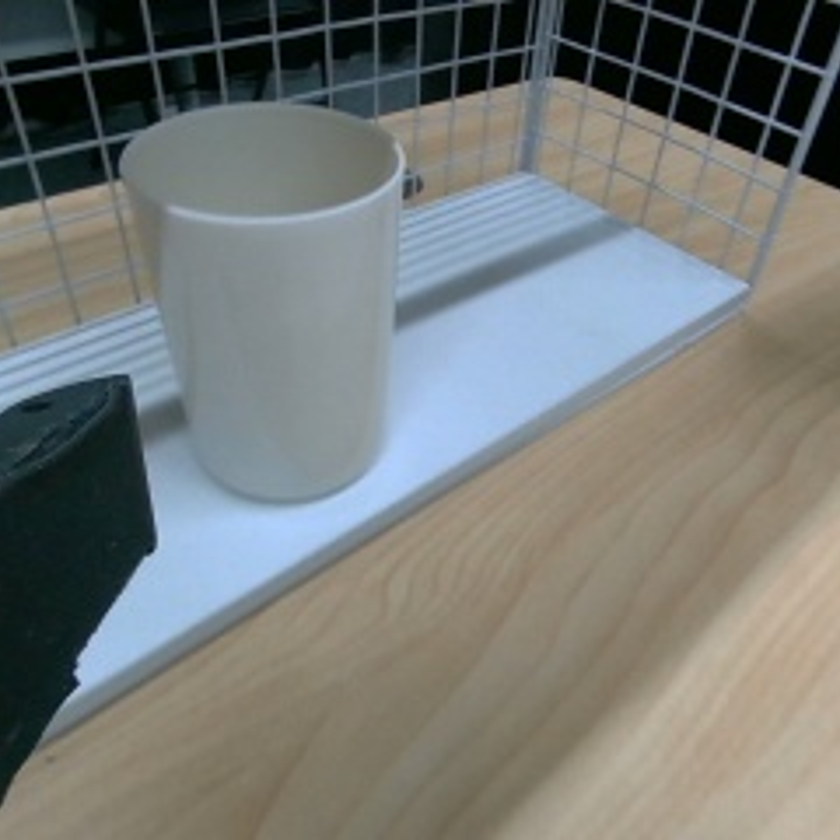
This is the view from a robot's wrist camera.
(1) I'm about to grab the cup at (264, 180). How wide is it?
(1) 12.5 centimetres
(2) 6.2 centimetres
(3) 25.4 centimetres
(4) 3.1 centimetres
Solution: (2) 6.2 centimetres
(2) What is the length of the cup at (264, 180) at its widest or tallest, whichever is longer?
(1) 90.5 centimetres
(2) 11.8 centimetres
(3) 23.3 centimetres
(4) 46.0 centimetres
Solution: (2) 11.8 centimetres
